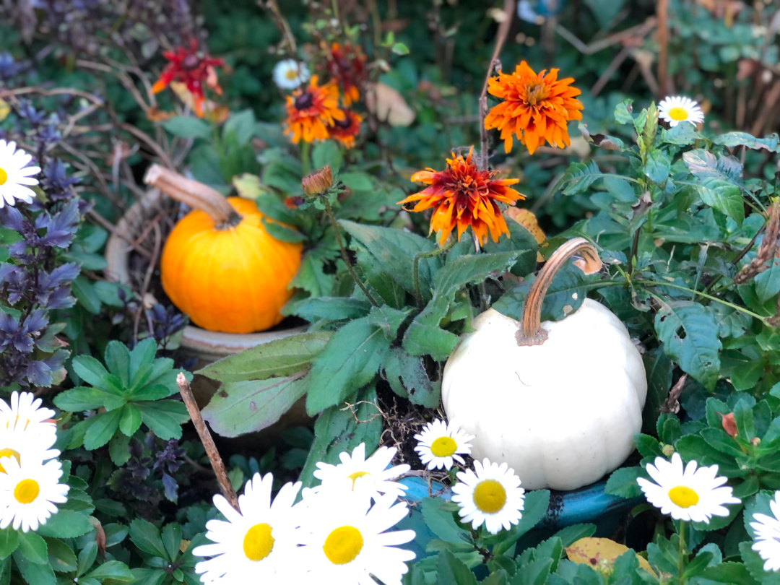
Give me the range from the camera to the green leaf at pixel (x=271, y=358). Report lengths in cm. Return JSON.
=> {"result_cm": 82}
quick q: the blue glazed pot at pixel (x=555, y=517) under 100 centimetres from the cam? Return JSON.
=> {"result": true}
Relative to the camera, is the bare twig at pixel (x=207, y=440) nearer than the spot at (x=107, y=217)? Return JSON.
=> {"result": true}
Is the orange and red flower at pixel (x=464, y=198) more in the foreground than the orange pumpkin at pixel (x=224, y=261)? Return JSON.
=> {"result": true}
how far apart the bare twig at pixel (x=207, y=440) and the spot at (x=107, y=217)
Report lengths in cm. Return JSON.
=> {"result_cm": 53}
